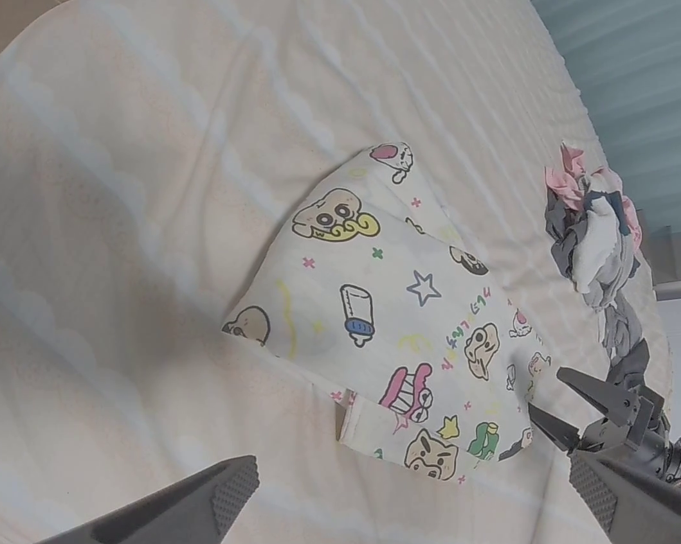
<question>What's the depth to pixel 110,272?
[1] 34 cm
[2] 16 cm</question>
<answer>2</answer>
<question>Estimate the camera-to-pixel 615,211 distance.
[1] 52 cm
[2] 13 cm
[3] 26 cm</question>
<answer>1</answer>
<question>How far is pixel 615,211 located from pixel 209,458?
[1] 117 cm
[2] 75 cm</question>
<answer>2</answer>
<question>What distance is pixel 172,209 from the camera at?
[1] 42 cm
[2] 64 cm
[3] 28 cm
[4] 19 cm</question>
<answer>4</answer>
